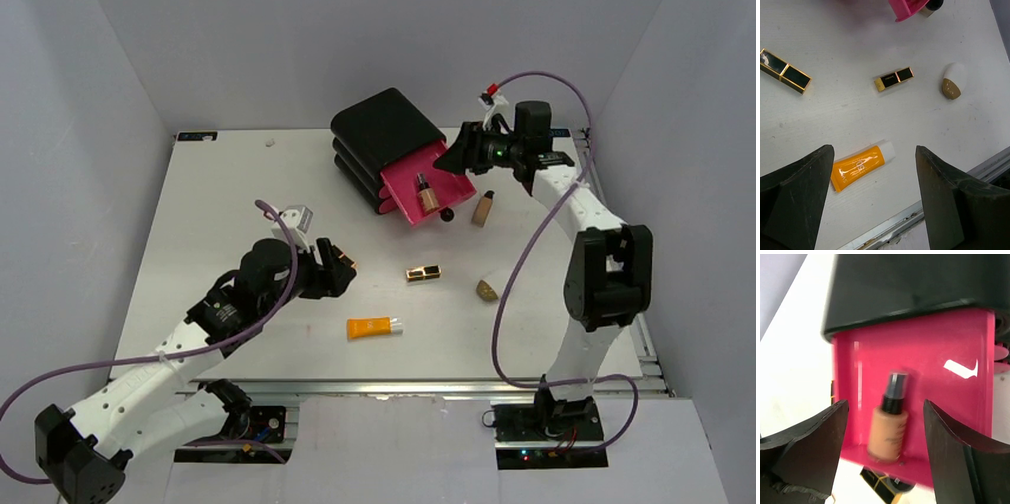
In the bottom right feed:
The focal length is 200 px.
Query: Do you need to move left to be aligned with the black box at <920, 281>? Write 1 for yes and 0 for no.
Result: 0
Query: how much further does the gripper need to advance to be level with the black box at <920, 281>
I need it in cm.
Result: 10
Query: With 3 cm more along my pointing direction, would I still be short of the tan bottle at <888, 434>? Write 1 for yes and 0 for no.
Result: 0
